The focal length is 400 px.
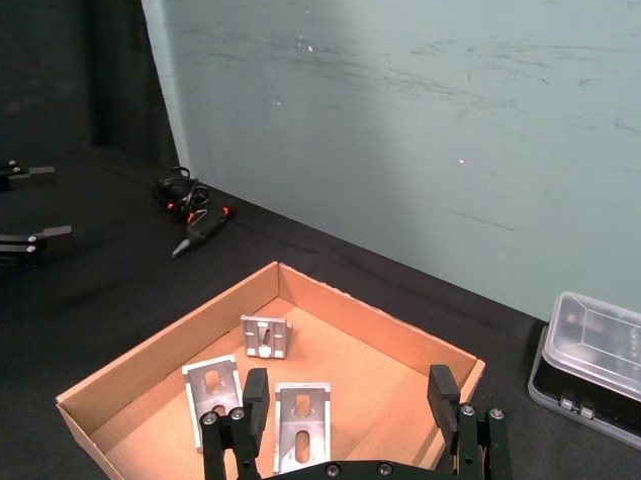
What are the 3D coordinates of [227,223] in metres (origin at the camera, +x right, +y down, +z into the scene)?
(-0.121, -0.021, 0.521)

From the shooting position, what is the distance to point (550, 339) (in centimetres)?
28.9

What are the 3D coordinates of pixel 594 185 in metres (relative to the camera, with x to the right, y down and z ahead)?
(0.374, -0.075, 0.540)

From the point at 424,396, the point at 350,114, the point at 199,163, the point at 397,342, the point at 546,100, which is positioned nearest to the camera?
the point at 424,396

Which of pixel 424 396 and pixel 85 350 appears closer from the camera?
pixel 424 396

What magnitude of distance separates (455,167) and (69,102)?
743 mm

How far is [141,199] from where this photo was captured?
22.48 inches

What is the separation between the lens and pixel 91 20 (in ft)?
2.617

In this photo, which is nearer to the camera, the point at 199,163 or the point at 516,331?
the point at 516,331

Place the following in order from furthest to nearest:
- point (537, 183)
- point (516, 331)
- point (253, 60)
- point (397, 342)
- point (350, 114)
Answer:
point (253, 60) > point (350, 114) > point (537, 183) > point (516, 331) > point (397, 342)

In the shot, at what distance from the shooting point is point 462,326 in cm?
37.0

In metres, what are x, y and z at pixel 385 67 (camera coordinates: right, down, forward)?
(0.109, -0.289, 0.662)

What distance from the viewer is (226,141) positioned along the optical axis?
1.006 metres

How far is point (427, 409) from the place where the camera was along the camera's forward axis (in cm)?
29.1

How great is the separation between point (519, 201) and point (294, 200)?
489 mm

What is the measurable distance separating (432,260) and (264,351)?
510mm

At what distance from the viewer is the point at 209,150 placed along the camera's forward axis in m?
1.067

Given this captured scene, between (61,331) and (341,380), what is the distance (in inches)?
9.71

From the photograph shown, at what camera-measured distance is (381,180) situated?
2.480 ft

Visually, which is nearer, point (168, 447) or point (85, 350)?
point (168, 447)

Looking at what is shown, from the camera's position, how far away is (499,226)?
646mm

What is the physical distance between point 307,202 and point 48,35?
0.585 meters

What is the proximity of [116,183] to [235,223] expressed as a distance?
0.779 ft
